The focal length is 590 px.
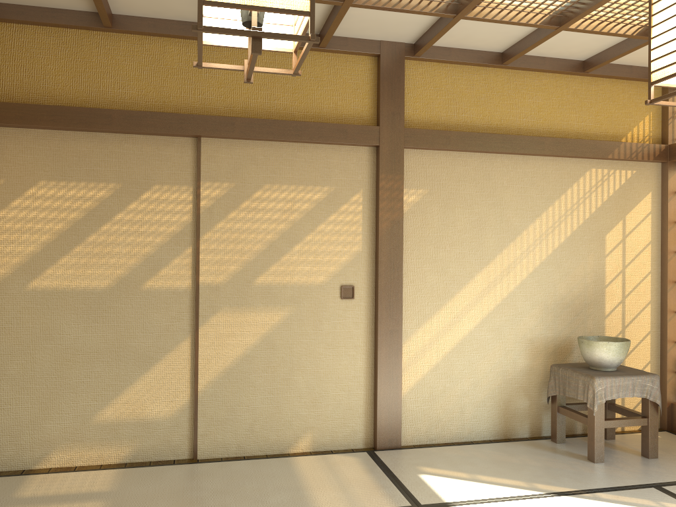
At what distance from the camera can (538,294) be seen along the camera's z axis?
4654mm

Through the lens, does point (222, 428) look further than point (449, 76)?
No

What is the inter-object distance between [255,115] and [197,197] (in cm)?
71

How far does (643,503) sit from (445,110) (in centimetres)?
292

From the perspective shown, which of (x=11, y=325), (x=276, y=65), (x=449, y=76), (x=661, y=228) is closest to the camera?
(x=11, y=325)

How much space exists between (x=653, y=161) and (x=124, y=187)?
4.18m

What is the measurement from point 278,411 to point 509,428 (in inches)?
72.4

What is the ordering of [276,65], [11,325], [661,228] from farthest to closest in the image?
[661,228] > [276,65] > [11,325]

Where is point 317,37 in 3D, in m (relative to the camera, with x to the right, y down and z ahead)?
(-0.04, -0.42, 1.13)

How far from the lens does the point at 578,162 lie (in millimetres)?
4746

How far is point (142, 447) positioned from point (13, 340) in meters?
1.10

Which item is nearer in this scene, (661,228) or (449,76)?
(449,76)

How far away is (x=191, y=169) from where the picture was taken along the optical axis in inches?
160

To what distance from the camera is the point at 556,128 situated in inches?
185

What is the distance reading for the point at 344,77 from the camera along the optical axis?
4.30 meters

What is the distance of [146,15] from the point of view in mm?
3890

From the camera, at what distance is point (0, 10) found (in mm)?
3713

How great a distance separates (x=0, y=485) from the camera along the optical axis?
11.6 feet

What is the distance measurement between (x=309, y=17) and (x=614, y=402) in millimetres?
4387

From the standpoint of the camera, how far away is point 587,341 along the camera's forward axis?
4.23m

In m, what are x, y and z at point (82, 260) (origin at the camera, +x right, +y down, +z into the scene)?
(-1.70, 0.05, 3.91)

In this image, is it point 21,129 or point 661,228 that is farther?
point 661,228

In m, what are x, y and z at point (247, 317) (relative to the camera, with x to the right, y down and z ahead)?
(-0.64, 0.45, 4.13)
